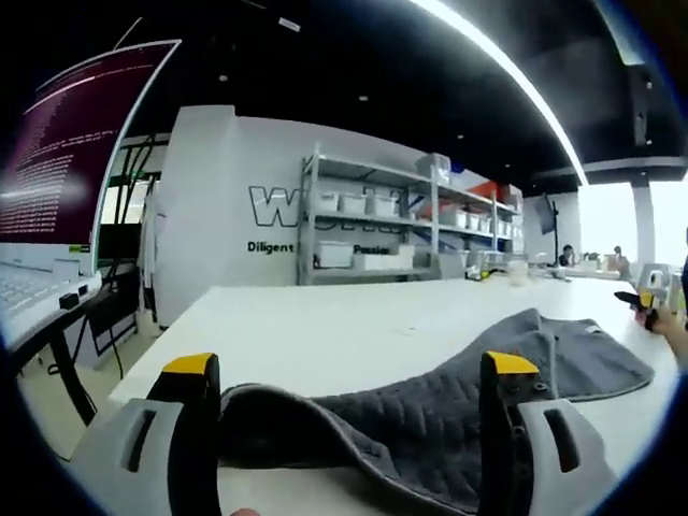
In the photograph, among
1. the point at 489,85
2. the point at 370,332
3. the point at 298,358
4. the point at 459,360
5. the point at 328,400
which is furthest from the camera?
the point at 489,85

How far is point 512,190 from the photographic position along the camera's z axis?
4059mm

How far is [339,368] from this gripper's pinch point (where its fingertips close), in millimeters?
186

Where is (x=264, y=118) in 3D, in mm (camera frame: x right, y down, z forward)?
(-1042, -1727, 2345)

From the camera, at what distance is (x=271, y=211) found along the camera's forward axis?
96.97 inches

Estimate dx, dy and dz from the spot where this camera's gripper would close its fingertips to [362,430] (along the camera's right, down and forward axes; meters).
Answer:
(0.013, 0.072, 0.002)

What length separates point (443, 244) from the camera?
354.2 cm

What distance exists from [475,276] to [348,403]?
131.1 centimetres

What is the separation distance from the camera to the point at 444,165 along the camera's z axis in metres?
2.732

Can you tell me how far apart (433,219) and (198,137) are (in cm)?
293.0

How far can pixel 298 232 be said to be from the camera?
8.478 ft

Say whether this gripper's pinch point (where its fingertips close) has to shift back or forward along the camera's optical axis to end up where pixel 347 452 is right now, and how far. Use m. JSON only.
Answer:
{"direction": "back", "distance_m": 0.031}

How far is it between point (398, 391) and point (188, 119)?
9.849 feet

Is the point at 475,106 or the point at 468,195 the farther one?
the point at 468,195

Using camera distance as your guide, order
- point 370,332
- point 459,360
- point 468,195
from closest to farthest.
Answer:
point 459,360, point 370,332, point 468,195

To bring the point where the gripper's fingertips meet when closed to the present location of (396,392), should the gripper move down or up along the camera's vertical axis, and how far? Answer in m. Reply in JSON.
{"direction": "down", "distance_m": 0.059}

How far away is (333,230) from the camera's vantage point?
277.4 centimetres

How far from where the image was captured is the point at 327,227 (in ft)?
8.980

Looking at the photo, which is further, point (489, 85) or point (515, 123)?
point (515, 123)

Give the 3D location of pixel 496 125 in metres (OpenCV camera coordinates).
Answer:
(2.043, -1.819, 2.271)

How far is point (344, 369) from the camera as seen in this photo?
0.277 meters

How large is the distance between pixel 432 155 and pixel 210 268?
10.034 feet

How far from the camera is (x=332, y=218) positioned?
8.928 feet

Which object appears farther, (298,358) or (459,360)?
(298,358)

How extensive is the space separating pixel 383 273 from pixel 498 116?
2579 millimetres

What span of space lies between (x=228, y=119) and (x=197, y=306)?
2.515 meters

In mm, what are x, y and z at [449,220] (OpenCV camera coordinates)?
(1424, -504, 2955)
